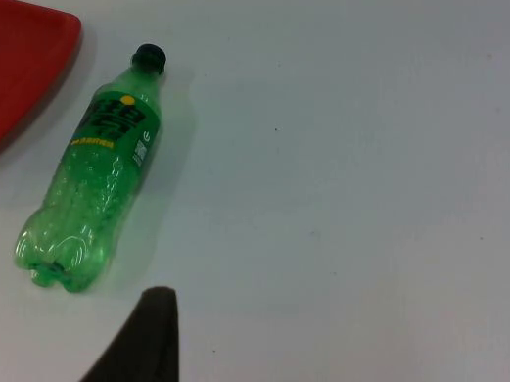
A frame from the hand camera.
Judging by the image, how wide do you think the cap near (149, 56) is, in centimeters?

approx. 2.7 centimeters

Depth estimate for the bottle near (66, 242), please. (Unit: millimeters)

approx. 404 millimeters

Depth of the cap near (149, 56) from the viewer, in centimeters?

approx. 54.3 centimeters

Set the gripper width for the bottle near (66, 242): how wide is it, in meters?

approx. 0.060 meters

